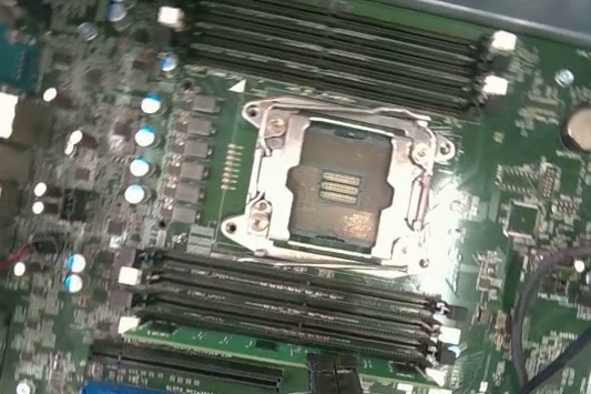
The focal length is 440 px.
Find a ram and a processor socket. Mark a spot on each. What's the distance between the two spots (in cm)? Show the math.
Ram: at (240, 343), depth ≈ 19.6 cm
Processor socket: at (332, 189), depth ≈ 20.7 cm
Gap in the image plane ≈ 8.2 cm
Depth gap = 20.7 − 19.6 = 1.1 cm
Total distance = √(gap in the image plane² + depth gap²) = √(8.2² + 1.1²) = 8.3 cm
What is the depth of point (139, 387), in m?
0.209
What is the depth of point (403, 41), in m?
0.208
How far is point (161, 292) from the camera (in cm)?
20.4
